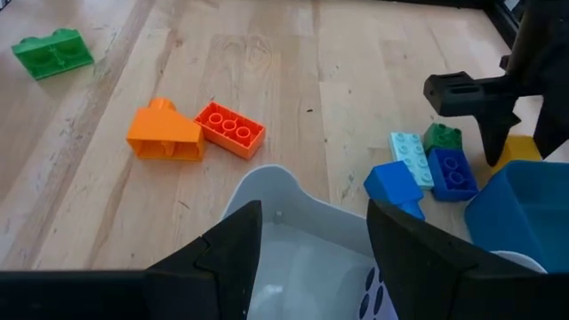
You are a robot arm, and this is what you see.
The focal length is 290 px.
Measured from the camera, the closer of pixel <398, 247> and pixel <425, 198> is pixel <398, 247>.
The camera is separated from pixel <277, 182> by 0.196 meters.
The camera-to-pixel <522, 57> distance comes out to 0.227 meters.
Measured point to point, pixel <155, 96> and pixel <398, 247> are 0.313 meters apart.
